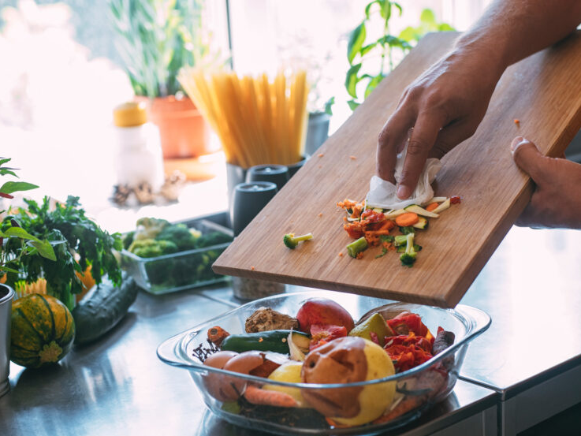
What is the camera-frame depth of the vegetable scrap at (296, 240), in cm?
96.3
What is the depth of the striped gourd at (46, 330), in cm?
98.4
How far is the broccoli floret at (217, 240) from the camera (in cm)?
136.6
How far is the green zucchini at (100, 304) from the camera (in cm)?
113.6
